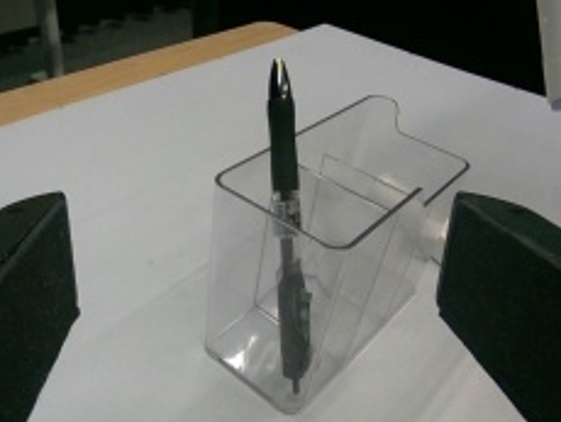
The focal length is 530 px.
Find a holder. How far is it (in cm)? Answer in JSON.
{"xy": [352, 250], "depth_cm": 18.3}
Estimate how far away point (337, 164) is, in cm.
27.1
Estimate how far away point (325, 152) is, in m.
0.265
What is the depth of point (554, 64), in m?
0.266
